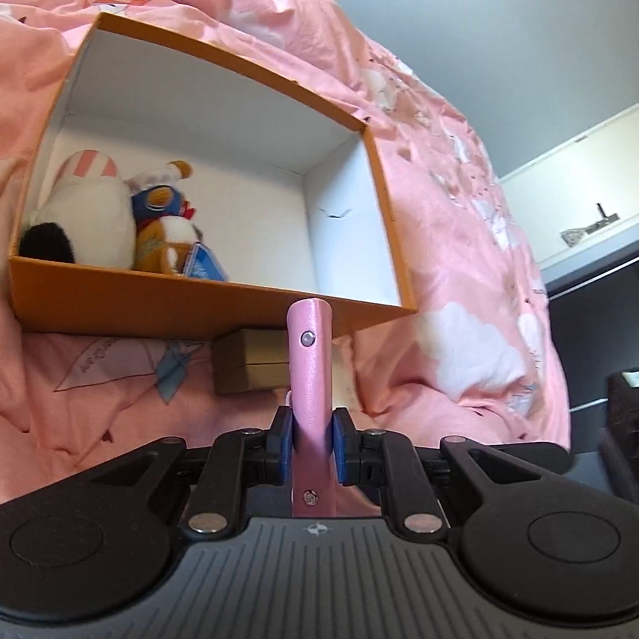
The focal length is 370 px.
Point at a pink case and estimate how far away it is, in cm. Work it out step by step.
Location: (308, 316)
Edges: (292, 408), (331, 407)
Size in the image = √((331 − 292)² + (408 − 407)²) = 39 px
Real size ≈ 1.5 cm
Depth = focal length × real size / size in the image = 370 × 1.5 / 39 = 14.2 cm
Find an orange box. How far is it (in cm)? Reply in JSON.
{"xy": [286, 187], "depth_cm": 40.8}
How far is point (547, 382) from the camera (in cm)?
64.7
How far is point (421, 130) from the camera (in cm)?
88.9
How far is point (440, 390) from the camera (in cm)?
38.6
